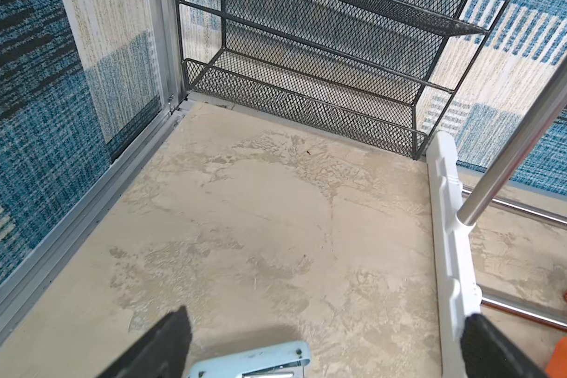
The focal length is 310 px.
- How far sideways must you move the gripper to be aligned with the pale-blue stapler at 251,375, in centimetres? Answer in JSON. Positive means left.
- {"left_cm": 6.3}
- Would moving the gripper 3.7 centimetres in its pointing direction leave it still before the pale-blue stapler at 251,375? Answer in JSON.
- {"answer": true}
